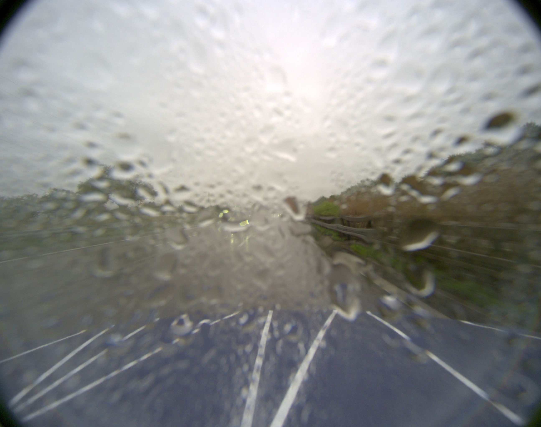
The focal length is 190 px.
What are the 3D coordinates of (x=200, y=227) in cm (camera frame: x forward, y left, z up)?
(2525, 951, -157)

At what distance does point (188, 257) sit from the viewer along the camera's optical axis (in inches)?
296

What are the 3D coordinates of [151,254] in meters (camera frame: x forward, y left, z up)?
(8.15, 5.16, -1.66)

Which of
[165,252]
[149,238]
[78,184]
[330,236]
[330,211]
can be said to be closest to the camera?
[165,252]

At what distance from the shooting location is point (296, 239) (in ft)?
37.0

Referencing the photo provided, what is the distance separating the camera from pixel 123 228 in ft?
58.8

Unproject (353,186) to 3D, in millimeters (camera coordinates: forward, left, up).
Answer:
(75844, -32719, 11627)

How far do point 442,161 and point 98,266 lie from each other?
46.7 meters

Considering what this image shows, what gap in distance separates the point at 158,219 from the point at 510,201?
3409 cm

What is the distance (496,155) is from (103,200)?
7095 cm

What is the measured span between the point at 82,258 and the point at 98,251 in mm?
1880

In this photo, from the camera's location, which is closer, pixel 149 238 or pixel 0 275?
pixel 0 275

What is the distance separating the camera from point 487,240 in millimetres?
2960

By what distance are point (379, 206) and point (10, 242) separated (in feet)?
61.5

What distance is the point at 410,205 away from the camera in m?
5.35

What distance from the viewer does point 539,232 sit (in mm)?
3354

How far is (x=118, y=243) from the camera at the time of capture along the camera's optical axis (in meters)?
12.4

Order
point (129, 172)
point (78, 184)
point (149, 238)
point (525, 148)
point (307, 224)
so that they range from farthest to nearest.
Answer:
1. point (129, 172)
2. point (78, 184)
3. point (525, 148)
4. point (307, 224)
5. point (149, 238)

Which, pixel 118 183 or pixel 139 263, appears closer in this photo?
pixel 139 263

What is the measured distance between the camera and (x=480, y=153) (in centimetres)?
2764

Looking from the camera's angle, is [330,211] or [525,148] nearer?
[330,211]

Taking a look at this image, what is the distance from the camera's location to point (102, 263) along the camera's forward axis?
6826 millimetres

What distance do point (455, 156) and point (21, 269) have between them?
51.6 meters
